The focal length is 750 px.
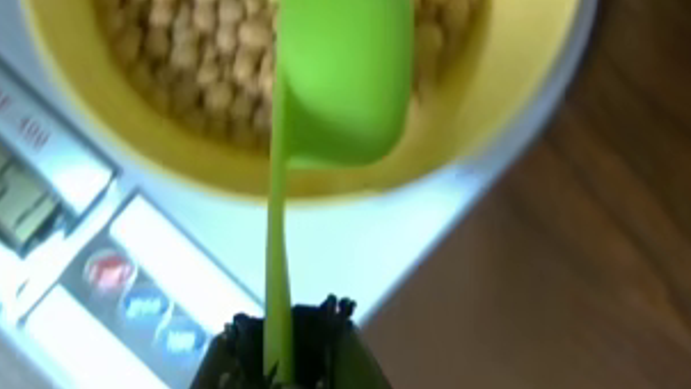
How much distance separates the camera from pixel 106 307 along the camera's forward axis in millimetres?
215

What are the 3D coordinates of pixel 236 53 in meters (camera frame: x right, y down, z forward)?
(-0.027, -0.035, 0.182)

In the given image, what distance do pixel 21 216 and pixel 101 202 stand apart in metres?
0.025

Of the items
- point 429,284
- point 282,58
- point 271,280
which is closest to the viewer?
point 271,280

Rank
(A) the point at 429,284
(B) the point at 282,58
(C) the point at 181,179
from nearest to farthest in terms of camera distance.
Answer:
(B) the point at 282,58, (C) the point at 181,179, (A) the point at 429,284

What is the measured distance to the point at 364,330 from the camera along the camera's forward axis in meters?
0.240

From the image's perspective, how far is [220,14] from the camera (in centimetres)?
18.2

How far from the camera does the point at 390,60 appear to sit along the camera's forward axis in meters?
0.128

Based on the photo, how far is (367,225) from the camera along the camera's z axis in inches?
8.47

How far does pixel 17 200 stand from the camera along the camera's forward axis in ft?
0.691

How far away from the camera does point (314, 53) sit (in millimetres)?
124

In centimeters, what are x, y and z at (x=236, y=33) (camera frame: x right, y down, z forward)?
(-2.8, -4.1, 18.3)

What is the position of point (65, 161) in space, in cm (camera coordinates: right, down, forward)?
(-8.1, -1.0, 20.8)

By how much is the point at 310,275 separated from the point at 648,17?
136 mm

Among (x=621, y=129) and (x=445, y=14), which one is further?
(x=621, y=129)

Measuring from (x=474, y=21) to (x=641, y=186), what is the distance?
94 mm

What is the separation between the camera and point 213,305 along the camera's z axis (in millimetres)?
215

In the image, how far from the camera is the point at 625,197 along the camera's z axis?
0.246 metres

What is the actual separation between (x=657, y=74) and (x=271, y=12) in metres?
0.132

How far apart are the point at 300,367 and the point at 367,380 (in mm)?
12

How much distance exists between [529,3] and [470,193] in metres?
0.066

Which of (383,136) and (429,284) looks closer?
(383,136)

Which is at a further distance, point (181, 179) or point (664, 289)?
point (664, 289)
